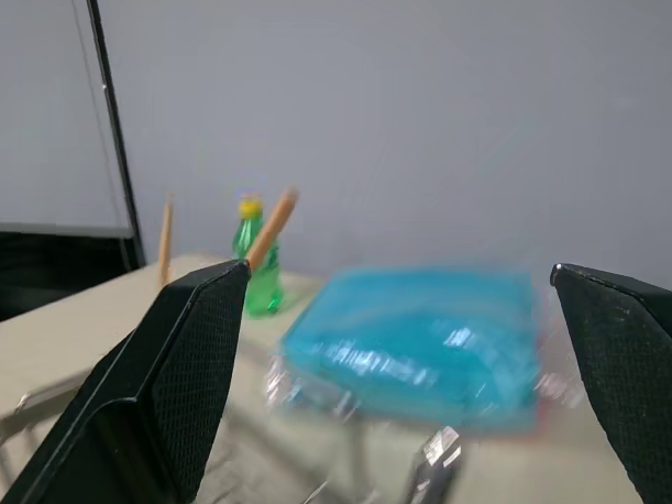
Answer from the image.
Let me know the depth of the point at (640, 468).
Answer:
72 millimeters
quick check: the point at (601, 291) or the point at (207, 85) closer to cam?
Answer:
the point at (601, 291)
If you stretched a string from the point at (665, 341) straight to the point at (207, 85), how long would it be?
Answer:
903 millimeters
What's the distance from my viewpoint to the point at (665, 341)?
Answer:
66 millimeters
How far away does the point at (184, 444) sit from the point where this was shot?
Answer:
67 millimeters
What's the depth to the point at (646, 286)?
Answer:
77 millimeters
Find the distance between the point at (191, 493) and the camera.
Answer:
70 millimeters
